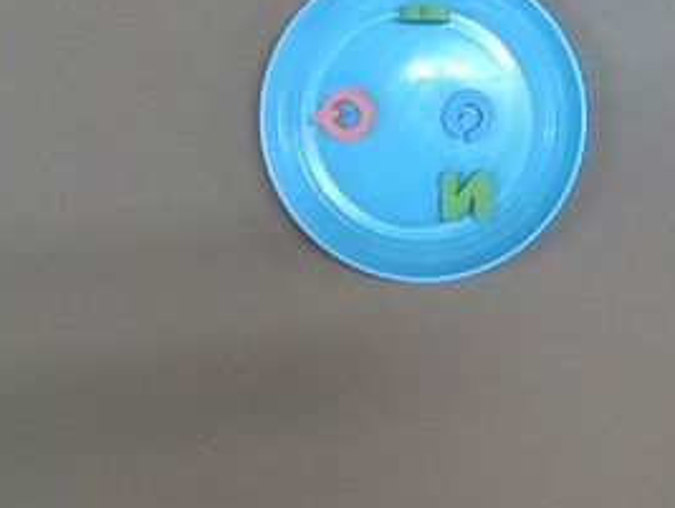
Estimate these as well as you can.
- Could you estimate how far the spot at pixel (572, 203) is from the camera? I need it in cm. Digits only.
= 60.7
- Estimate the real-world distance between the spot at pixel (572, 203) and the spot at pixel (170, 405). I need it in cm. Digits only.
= 29.0
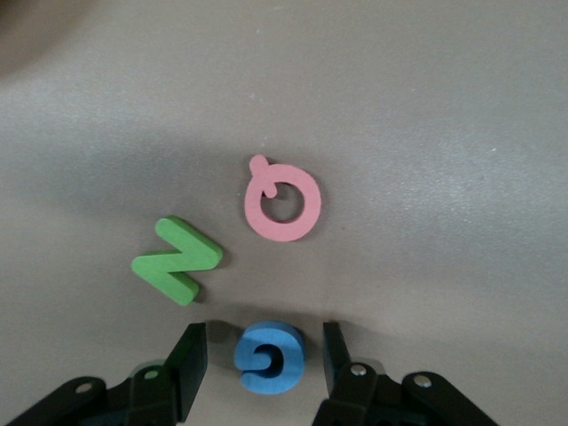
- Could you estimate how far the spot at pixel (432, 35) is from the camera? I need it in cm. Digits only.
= 14.2
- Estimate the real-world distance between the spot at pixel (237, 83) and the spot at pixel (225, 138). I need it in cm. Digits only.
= 2.4
